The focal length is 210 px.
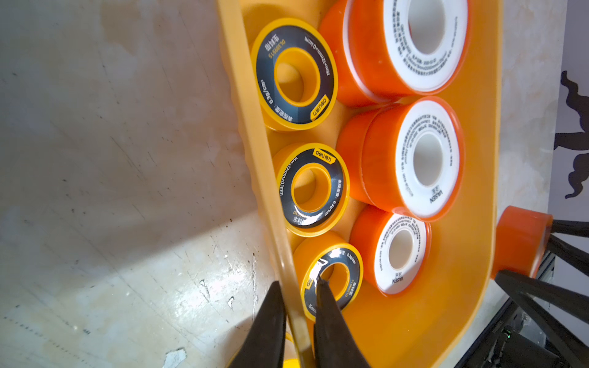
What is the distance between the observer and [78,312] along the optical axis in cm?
9.5

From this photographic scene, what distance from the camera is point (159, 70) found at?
0.098 meters

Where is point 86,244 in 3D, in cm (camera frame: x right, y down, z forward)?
(-9.5, 2.9, 9.3)

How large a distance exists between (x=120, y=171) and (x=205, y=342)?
0.342ft

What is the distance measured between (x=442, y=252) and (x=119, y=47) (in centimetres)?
25.1

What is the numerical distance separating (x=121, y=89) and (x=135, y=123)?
1.4cm

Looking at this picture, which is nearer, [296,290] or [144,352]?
[296,290]

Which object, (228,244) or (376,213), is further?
(376,213)

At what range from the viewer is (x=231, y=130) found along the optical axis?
11.7 cm

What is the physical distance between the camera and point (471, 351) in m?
0.323

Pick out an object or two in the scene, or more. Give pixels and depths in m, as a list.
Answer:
- orange sealing tape roll (519, 241): 0.179 m

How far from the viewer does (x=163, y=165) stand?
0.103 metres

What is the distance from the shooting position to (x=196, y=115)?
10.8 cm

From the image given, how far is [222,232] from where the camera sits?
12.1 cm

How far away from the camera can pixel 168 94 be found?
101 mm

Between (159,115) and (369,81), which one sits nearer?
(159,115)

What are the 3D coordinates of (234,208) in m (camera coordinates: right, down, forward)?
(-0.037, 0.017, 0.123)

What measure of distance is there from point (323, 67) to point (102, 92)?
107 millimetres
